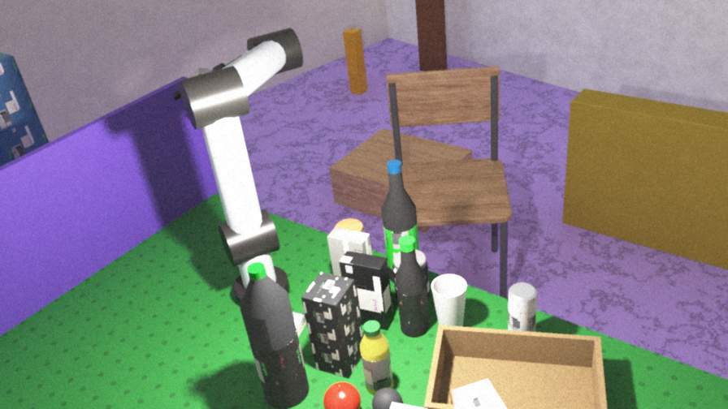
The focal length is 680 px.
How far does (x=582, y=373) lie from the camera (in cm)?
127.4

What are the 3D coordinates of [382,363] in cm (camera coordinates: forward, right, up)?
(124.2, 3.4, -29.3)

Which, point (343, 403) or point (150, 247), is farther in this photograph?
point (150, 247)

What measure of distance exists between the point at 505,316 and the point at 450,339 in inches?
6.62

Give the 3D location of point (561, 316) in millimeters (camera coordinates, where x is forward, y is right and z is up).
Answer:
(2574, 753, -428)

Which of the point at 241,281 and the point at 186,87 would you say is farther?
the point at 241,281

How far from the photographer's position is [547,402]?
1229mm

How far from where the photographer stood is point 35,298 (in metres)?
1.596

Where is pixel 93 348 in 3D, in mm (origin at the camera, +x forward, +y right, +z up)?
(1481, -592, -316)

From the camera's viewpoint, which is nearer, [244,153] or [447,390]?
[447,390]

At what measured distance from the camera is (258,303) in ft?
3.785

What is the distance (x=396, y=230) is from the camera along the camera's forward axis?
1461 millimetres

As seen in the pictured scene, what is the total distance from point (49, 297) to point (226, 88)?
759 millimetres

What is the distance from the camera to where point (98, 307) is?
5.243 ft

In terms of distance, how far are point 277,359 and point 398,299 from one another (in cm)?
28.8

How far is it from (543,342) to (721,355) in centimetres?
141.6

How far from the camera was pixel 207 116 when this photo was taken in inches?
49.69

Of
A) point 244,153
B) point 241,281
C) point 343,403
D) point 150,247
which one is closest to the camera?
point 343,403

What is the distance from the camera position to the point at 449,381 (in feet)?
4.240

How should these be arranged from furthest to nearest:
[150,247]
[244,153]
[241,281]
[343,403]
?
[150,247], [241,281], [244,153], [343,403]

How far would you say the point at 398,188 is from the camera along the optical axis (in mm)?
1428

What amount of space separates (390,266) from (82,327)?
717 mm

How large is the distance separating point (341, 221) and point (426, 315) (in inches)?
12.59
